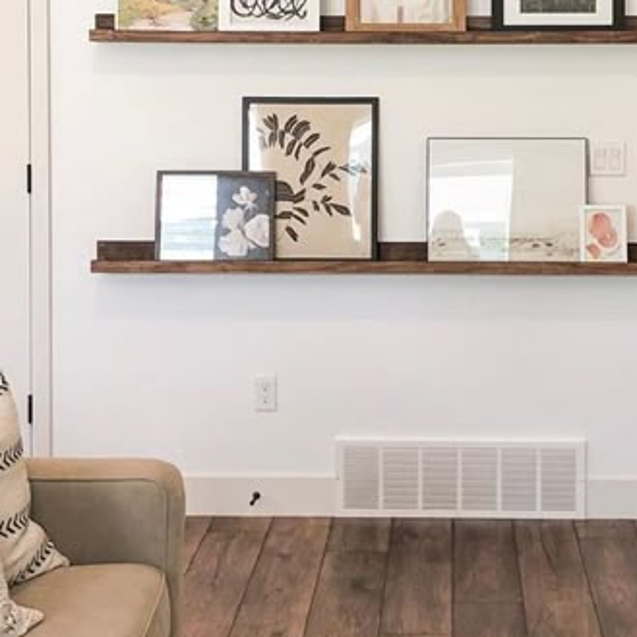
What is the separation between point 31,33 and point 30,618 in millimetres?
2728

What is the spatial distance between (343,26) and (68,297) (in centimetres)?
120

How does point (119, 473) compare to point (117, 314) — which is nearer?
point (119, 473)

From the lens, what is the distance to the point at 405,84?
5068 millimetres

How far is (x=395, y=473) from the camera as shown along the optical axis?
5.20 metres

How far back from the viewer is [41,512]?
3257mm

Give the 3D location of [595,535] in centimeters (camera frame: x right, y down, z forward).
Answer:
(83, 65, 497)

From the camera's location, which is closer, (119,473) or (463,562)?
(119,473)

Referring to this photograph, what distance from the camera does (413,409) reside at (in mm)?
5200

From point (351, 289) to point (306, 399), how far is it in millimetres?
374

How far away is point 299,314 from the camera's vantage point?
520cm

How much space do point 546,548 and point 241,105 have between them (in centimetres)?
162

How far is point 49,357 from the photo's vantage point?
5280mm

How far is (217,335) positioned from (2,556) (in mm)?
2255

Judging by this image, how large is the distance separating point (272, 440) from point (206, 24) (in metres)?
1.30

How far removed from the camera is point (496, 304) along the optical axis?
5.13 m

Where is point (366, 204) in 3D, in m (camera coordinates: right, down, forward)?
(0.15, -0.35, 5.09)

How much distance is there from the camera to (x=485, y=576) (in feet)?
15.1

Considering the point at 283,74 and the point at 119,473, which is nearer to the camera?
the point at 119,473

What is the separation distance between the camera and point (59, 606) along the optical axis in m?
2.93

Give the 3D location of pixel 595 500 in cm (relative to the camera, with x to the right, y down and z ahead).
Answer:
(86, 57, 515)
